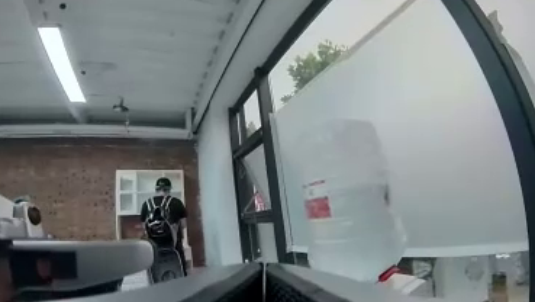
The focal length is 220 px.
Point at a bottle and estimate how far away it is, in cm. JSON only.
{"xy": [350, 208], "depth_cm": 52.0}
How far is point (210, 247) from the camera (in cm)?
307.5
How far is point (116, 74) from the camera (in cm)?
227.6
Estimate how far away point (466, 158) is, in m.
0.71
